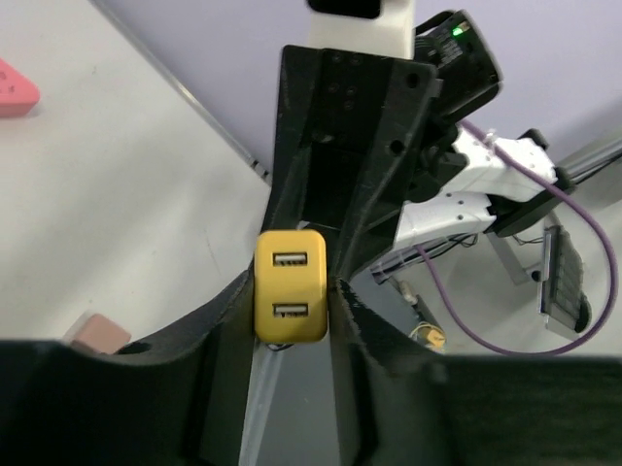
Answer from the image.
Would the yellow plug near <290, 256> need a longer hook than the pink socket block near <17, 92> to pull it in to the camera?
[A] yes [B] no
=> [B]
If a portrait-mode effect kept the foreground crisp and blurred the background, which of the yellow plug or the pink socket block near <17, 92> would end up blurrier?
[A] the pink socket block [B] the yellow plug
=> [A]
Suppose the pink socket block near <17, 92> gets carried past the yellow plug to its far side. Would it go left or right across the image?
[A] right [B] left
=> [A]
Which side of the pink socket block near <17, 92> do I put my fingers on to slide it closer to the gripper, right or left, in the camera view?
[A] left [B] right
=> [A]
